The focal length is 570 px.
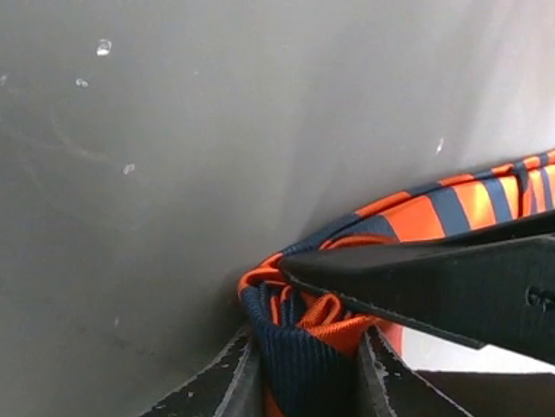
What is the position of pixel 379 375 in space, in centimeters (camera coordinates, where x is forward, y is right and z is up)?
(9.8, 1.8, -2.9)

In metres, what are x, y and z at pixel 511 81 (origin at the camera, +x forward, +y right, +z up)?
(0.280, 0.116, 0.063)

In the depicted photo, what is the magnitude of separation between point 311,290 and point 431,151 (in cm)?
10.5

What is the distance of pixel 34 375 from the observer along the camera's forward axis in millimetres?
102

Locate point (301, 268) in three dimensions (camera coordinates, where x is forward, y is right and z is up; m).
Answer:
(0.140, 0.006, -0.015)

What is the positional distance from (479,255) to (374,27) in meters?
0.087

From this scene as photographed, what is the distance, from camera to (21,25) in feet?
0.290

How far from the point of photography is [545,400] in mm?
145

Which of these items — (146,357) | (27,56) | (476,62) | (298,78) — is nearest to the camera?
(27,56)

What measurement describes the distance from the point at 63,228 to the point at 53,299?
0.041 ft

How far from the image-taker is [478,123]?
0.255 metres

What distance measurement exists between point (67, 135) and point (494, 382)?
12.6 centimetres

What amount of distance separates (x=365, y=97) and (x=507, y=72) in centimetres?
13.5

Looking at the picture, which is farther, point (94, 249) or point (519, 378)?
point (519, 378)

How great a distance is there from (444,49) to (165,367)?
5.90 inches

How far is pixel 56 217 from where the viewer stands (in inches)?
3.91

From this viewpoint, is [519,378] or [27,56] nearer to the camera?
[27,56]

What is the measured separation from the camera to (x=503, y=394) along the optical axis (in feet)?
0.487

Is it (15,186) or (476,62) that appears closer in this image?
(15,186)

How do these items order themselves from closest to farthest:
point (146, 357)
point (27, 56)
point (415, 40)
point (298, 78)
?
1. point (27, 56)
2. point (146, 357)
3. point (298, 78)
4. point (415, 40)

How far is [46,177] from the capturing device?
9.6 centimetres

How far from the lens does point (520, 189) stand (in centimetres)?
29.5

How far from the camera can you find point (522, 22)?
0.273 metres
